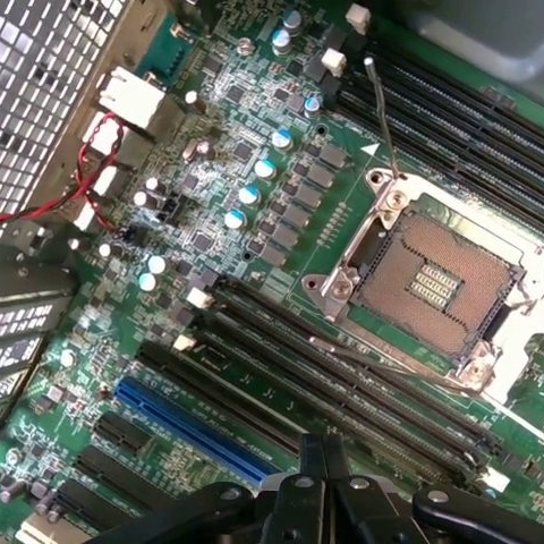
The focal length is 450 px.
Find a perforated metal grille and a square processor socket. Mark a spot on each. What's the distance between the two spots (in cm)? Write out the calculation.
Perforated metal grille: at (0, 91), depth ≈ 14.0 cm
Square processor socket: at (439, 285), depth ≈ 20.2 cm
Difference across the image ≈ 17.2 cm
Depth difference = 20.2 − 14.0 = 6.2 cm
Total distance = √(difference across the image² + depth difference²) = √(17.2² + 6.2²) = 18.3 cm
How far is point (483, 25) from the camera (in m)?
0.175
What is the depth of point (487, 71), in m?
0.194
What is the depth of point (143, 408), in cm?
20.6
